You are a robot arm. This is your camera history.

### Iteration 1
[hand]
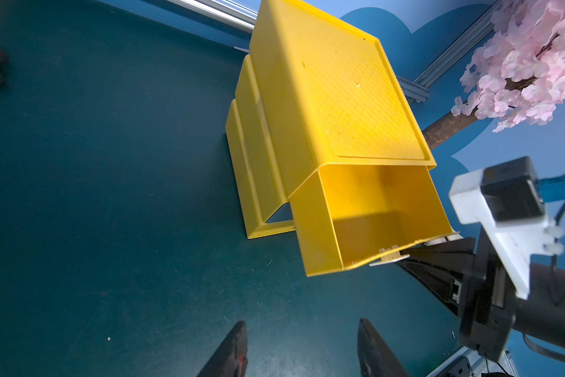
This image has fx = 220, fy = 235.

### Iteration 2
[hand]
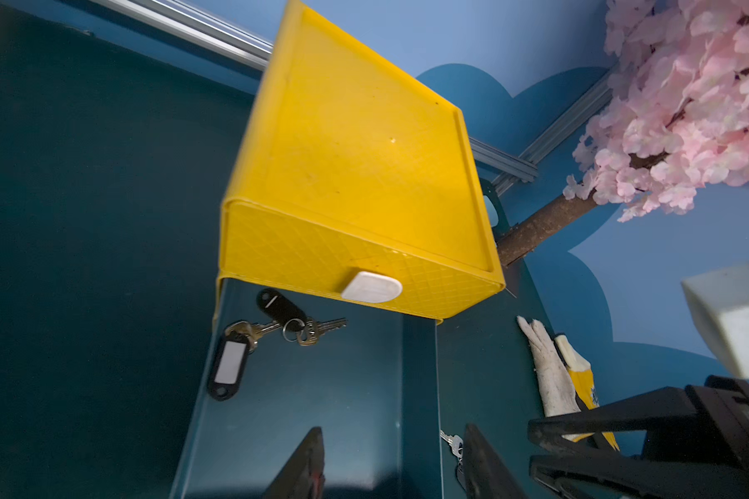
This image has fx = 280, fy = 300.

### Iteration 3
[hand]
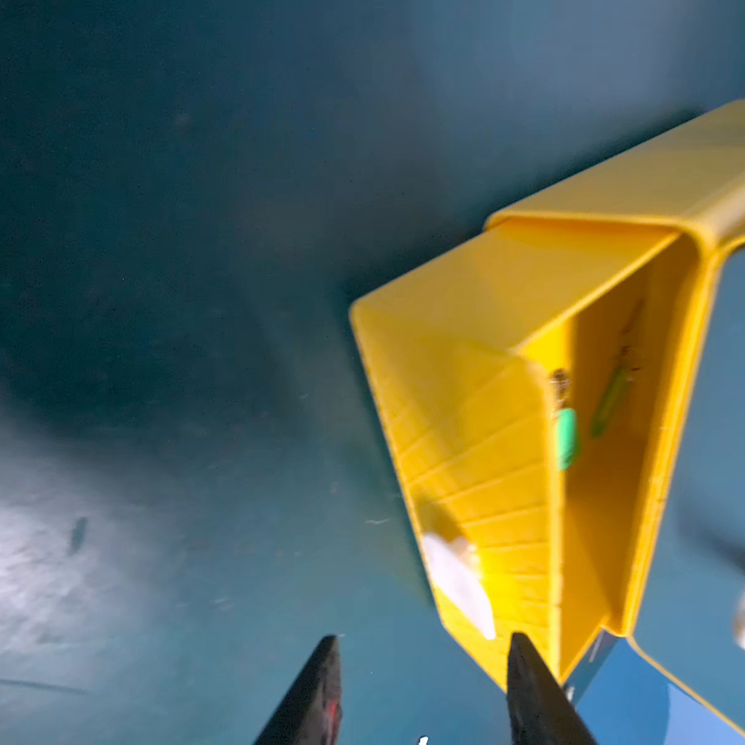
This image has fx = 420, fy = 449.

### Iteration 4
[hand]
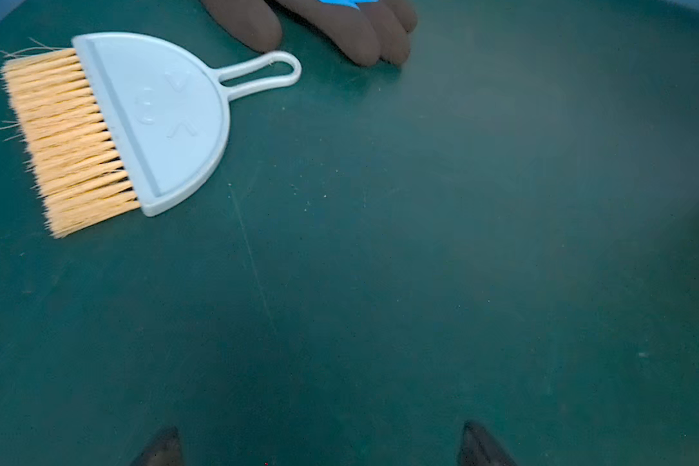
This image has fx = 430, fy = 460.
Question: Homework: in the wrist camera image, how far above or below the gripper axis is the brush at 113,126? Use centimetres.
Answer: 0.9 cm up

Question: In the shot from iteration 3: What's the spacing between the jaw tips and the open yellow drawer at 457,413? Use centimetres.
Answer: 4.7 cm

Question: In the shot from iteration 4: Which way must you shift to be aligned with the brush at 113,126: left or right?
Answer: left

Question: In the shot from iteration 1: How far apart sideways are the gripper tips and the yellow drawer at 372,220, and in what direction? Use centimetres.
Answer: 9.3 cm to the right

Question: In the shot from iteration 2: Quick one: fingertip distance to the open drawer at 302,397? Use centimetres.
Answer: 17.2 cm

